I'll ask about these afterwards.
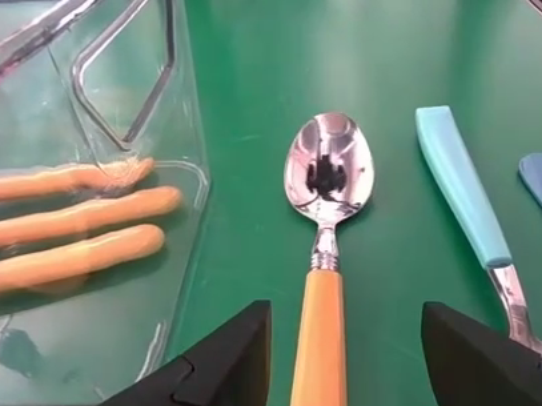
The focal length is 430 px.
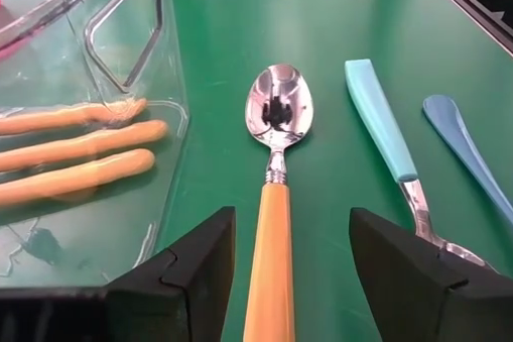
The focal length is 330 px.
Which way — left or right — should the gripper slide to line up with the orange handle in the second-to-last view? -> left
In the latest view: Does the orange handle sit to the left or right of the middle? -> left
